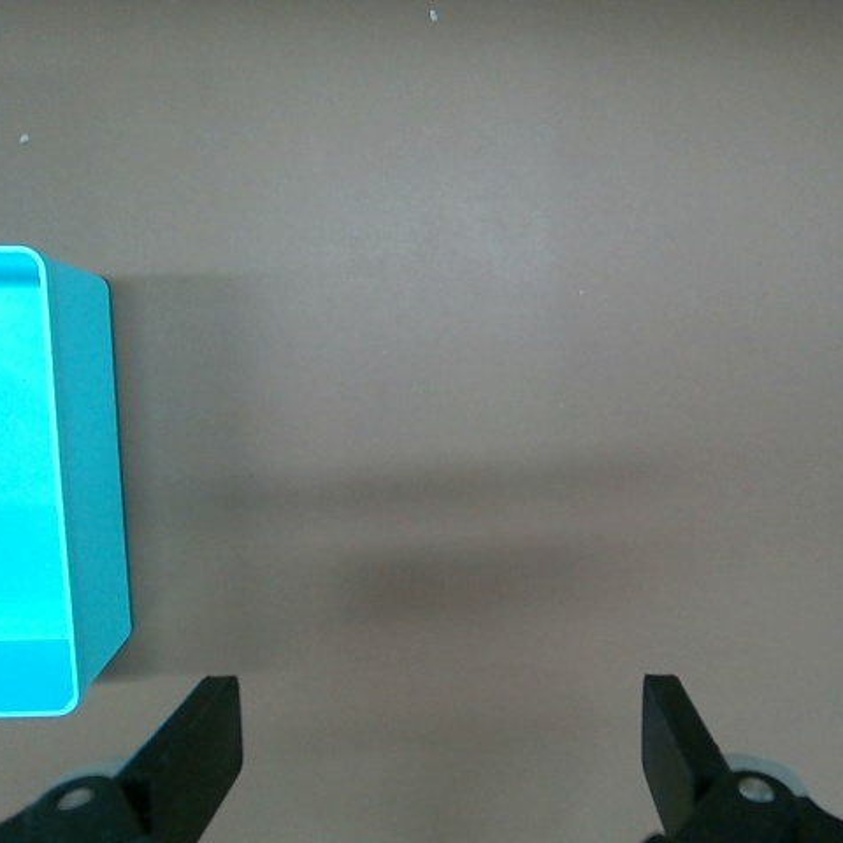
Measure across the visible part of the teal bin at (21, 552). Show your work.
True span ≈ 31.5 cm
Edge pixels: (24, 248), (24, 715)
Apparent span = 715 − 248 = 467 px
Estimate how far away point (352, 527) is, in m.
0.557
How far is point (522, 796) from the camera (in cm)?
60.4
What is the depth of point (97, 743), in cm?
57.6
